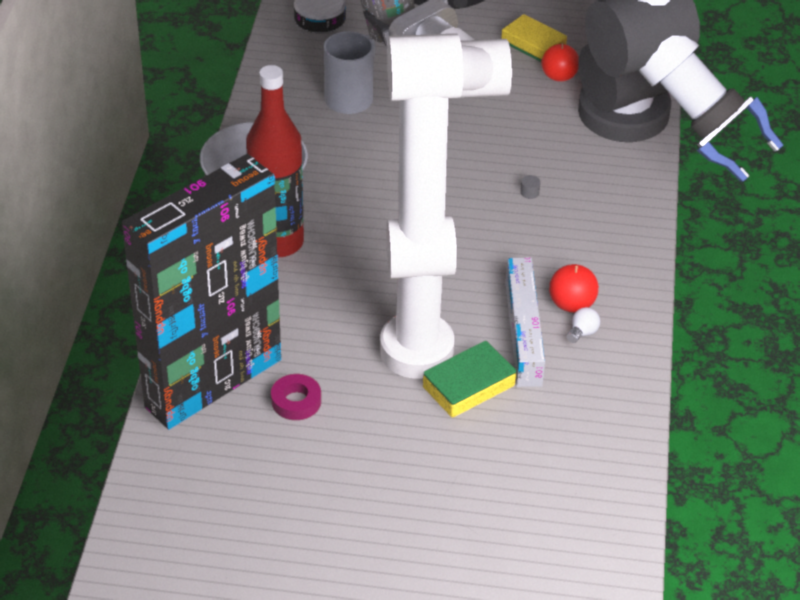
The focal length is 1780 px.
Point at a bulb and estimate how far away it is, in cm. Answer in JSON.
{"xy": [583, 324], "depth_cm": 240.9}
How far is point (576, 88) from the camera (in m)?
2.822
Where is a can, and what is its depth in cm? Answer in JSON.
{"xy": [319, 15], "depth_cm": 288.7}
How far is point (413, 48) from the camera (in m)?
2.070
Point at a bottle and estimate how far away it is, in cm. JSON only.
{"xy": [280, 158], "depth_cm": 240.5}
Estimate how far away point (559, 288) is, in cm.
243.1
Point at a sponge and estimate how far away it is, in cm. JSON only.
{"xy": [469, 378], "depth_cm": 233.4}
